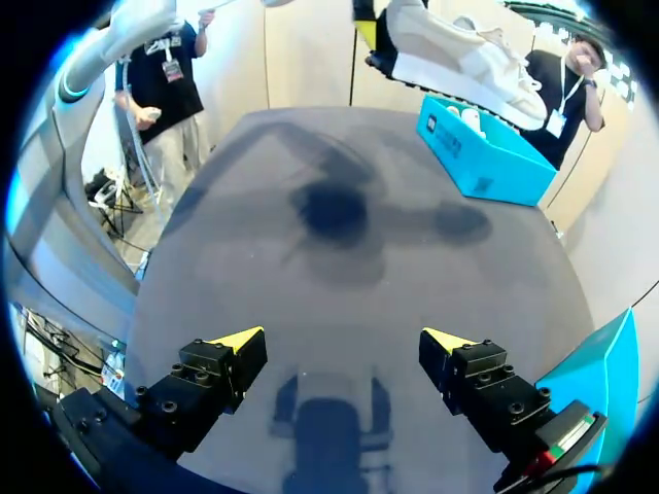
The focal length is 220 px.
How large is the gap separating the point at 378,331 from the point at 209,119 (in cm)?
235.1

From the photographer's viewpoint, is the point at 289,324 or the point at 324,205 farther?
the point at 324,205

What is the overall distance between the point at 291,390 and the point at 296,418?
34mm

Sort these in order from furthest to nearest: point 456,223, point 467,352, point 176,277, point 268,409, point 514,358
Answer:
point 456,223
point 176,277
point 514,358
point 268,409
point 467,352

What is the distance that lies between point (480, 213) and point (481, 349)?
0.423 meters

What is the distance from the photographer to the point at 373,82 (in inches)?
48.42

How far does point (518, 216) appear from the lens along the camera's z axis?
408 millimetres

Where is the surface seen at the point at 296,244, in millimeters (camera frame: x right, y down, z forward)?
(-72, -13, 321)

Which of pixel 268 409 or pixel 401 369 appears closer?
pixel 268 409

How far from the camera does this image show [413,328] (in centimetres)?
25.4

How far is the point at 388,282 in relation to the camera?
0.956ft

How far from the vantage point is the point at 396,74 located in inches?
5.80

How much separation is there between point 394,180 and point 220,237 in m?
0.355

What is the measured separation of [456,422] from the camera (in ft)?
0.584

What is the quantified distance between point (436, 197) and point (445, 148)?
180 mm

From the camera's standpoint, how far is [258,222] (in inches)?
13.50

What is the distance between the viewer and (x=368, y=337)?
0.809ft

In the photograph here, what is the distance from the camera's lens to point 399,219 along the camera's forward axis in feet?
1.191

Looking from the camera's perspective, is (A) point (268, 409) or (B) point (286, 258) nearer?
(A) point (268, 409)

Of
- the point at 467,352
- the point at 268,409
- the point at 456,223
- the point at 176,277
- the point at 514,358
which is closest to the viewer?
the point at 467,352

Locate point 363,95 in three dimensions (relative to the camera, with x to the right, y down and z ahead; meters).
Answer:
(0.149, -1.185, 1.309)

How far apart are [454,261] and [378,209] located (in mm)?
159

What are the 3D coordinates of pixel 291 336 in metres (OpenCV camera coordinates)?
(-0.063, 0.100, 0.242)
